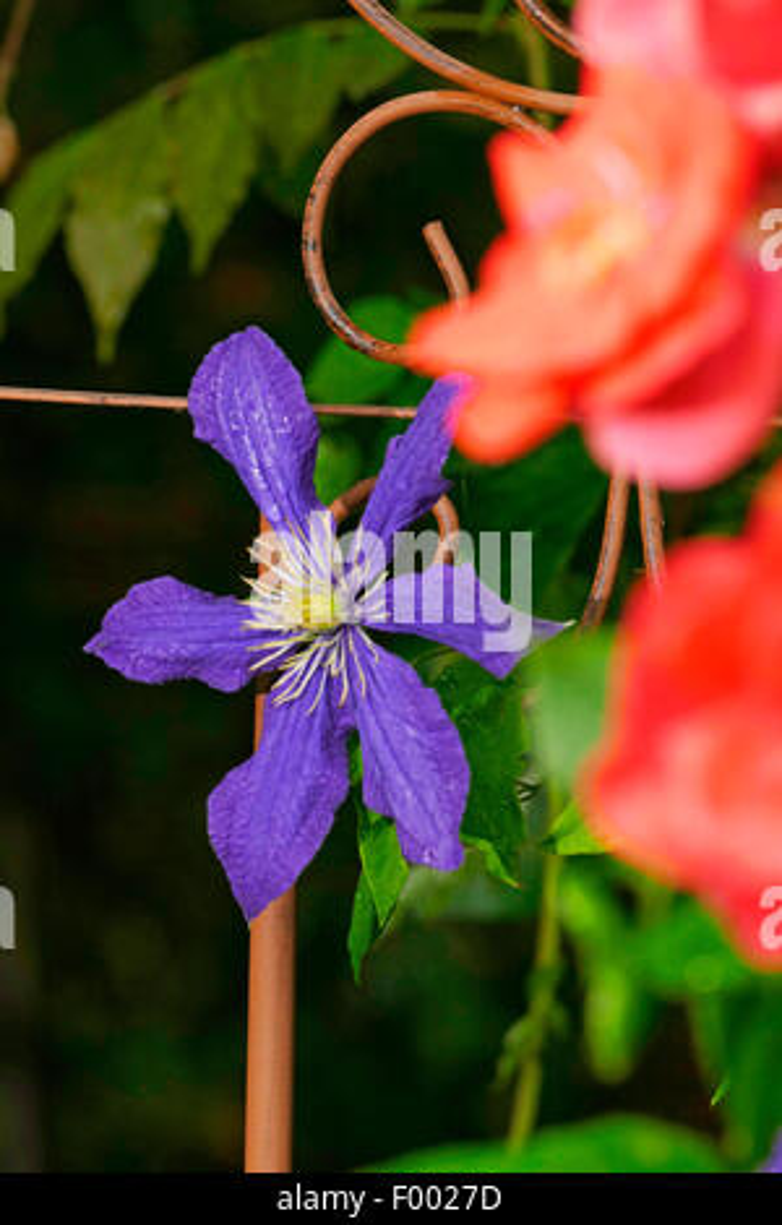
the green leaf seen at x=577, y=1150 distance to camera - 18.3 inches.
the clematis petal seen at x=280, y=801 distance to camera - 20.9 inches.
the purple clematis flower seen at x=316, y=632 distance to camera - 21.8 inches.
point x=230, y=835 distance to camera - 20.9 inches.
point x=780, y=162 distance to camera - 14.0 inches.
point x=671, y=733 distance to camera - 13.3 inches.
